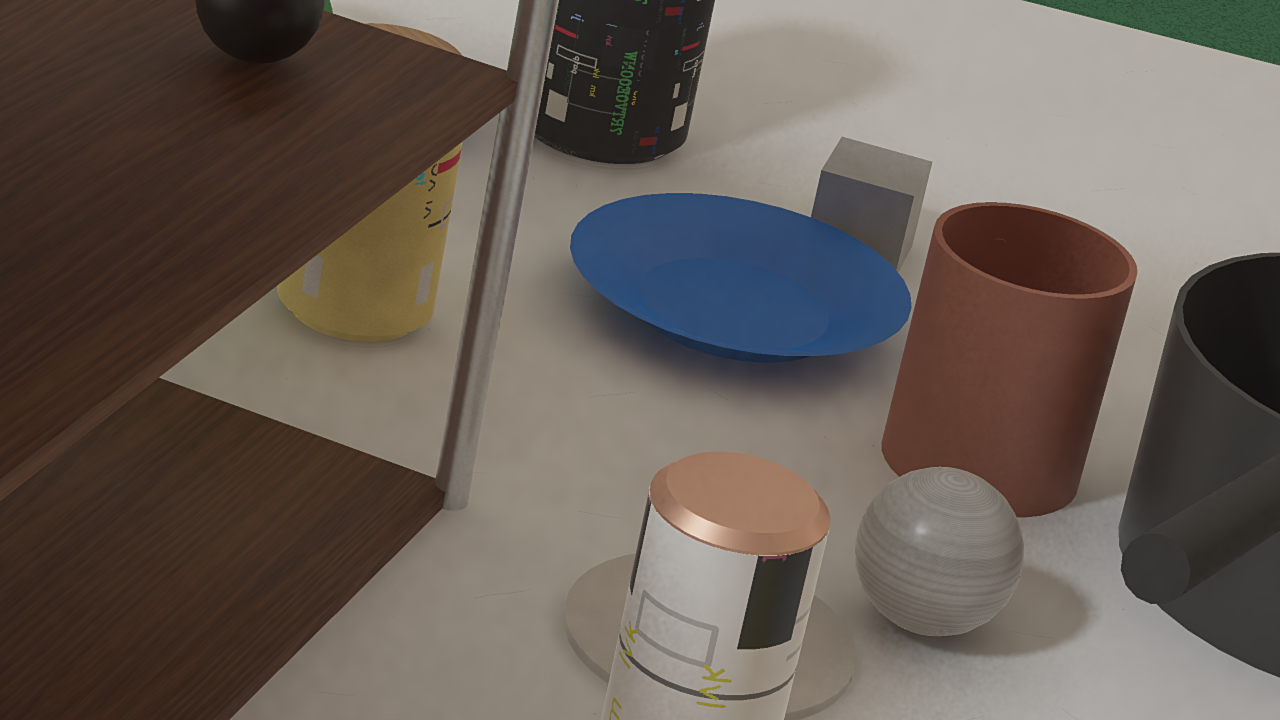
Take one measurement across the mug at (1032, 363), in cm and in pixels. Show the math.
Real span ≈ 7.6 cm
Opposite edges: (909, 329), (1106, 384)
Span in the image = √((1106 - 909)² + (384 - 329)²) = 205 px
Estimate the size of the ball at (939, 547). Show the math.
Real span ≈ 5.8 cm
Opposite edges: (939, 467), (939, 635)
Span in the image = 635 - 467 = 168 px
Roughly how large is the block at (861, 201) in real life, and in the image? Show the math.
Real span ≈ 4.4 cm
Opposite edges: (817, 189), (918, 217)
Span in the image = √((918 - 817)² + (217 - 189)²) = 105 px
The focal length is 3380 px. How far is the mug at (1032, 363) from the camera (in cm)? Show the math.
Distance from the camera = focal length × real span / span in the image = 3380 × 7.6 / 205 = 125.3 cm
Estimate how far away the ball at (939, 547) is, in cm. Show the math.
Distance from the camera = focal length × real span / span in the image = 3380 × 5.8 / 168 = 116.7 cm
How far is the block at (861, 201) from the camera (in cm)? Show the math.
Distance from the camera = focal length × real span / span in the image = 3380 × 4.4 / 105 = 141.6 cm
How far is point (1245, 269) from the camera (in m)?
1.282
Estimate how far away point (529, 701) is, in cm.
110.0
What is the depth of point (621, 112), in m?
1.467
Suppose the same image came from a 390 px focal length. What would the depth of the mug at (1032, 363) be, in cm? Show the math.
Distance from the camera = focal length × real span / span in the image = 390 × 7.6 / 205 = 14.5 cm
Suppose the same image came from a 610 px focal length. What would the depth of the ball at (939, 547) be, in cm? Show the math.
Distance from the camera = focal length × real span / span in the image = 610 × 5.8 / 168 = 21.1 cm
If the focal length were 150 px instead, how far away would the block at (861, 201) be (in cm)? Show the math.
Distance from the camera = focal length × real span / span in the image = 150 × 4.4 / 105 = 6.3 cm
